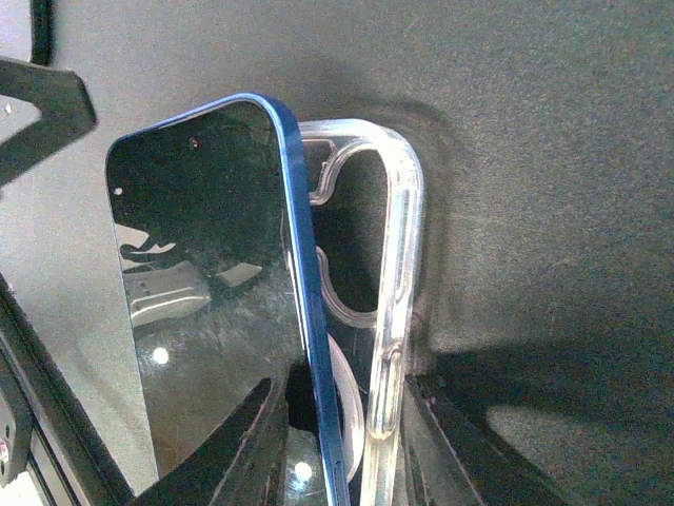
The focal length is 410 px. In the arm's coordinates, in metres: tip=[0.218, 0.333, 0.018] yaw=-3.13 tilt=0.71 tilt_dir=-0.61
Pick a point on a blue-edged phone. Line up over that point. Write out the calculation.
Blue-edged phone: at (209, 192)
Going straight down, the gripper lands at: (344, 397)
Gap right in the picture ≈ -0.030 m
Gap up in the picture ≈ 0.048 m
Picture right, in the arm's axes = (cos(yaw), sin(yaw)) = (cos(-3.13), sin(-3.13)) = (-1.000, -0.012)
Picture up, in the arm's axes = (-sin(yaw), cos(yaw)) = (0.012, -1.000)
Move = gap right * picture right + gap up * picture up = -0.030 * (-1.000, -0.012) + 0.048 * (0.012, -1.000) = (0.031, -0.048) m
Target = tip + move = (0.218, 0.333) + (0.031, -0.048) = (0.249, 0.285) m
Length of the move = sqrt(0.031^2 + (-0.048)^2) = 0.057 m
Lined up before the move (within 0.02 m)? 0.057 >= 0.02, so no
